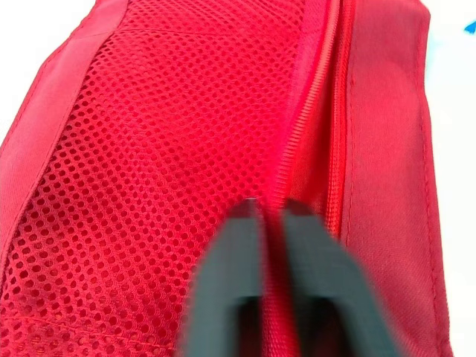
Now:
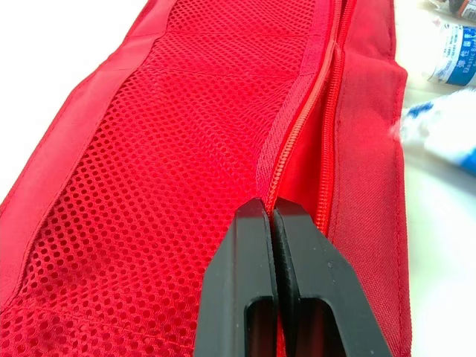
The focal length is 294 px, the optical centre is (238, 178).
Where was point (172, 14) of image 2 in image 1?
out of view
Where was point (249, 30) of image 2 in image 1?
out of view
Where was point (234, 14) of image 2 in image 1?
out of view
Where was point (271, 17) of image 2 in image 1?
out of view
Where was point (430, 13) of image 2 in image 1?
out of view
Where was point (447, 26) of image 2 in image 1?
out of view
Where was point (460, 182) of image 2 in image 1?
out of view
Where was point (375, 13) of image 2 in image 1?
out of view
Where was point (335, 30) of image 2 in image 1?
out of view
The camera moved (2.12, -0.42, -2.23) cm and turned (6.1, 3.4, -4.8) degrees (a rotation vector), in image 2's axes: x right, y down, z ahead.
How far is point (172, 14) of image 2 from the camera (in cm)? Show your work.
Match in image 1: out of view, so can't triangulate
Depth ≈ 19.9 cm
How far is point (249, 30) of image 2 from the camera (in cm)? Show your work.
Match in image 1: out of view, so can't triangulate
Depth ≈ 18.0 cm
